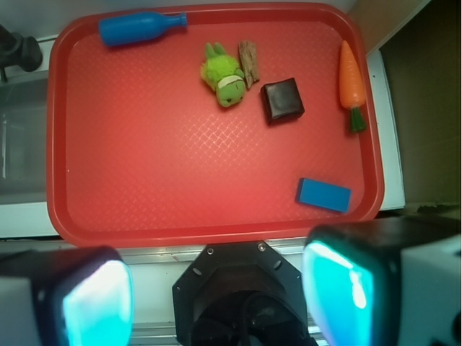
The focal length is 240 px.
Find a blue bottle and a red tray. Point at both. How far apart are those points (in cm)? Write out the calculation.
Blue bottle: at (143, 25), depth ≈ 28.4 cm
Red tray: at (154, 166), depth ≈ 30.0 cm
Offset in the image plane ≈ 17.5 cm
Depth offset = 30.0 - 28.4 = 1.6 cm
Distance = sqrt(offset in the image plane^2 + depth offset^2) = sqrt(17.5^2 + 1.6^2) = 17.6 cm
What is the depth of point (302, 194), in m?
0.29
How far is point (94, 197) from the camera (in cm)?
29.6
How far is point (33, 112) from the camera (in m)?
0.32
